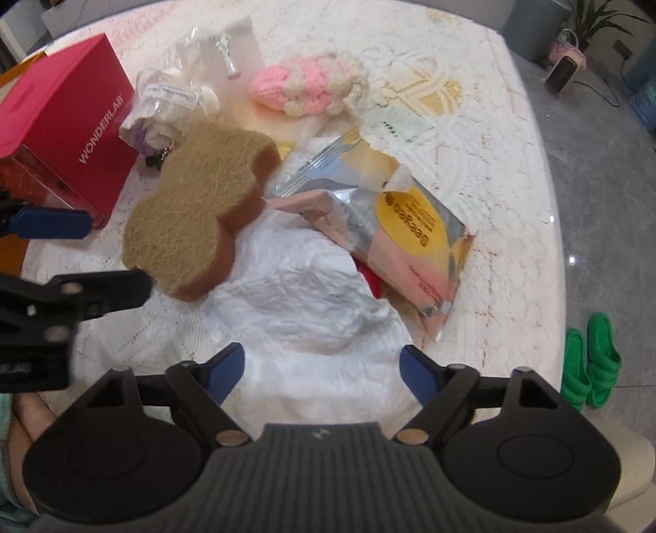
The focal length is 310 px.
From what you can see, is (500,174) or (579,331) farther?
(579,331)

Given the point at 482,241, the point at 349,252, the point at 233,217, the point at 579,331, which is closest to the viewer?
the point at 349,252

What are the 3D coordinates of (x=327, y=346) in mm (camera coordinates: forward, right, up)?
(174, 1, -39)

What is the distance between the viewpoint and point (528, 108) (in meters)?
0.256

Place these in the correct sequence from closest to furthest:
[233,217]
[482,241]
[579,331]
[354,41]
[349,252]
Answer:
[349,252] < [233,217] < [482,241] < [354,41] < [579,331]

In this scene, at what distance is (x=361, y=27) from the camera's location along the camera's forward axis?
10.95 inches

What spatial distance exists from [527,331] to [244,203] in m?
0.215

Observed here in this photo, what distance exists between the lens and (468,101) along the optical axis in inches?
9.76

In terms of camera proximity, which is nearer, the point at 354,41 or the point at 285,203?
the point at 285,203

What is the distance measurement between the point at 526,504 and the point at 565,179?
1.039 metres

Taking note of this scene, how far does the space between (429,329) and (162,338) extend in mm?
172

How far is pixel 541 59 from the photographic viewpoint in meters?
0.872

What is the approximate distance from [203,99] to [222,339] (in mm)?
164

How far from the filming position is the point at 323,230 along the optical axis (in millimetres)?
164

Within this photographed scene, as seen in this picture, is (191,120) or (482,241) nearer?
(191,120)

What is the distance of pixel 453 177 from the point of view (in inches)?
8.67

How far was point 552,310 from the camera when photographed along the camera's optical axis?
19.5 cm

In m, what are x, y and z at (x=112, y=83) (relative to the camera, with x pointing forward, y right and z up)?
(0.155, -0.161, 0.147)

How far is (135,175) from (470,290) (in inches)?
10.93

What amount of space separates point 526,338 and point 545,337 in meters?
0.021

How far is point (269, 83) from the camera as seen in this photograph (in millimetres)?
197

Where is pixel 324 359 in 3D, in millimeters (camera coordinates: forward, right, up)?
(182, 0, -49)

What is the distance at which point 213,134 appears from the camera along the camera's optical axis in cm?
18.5
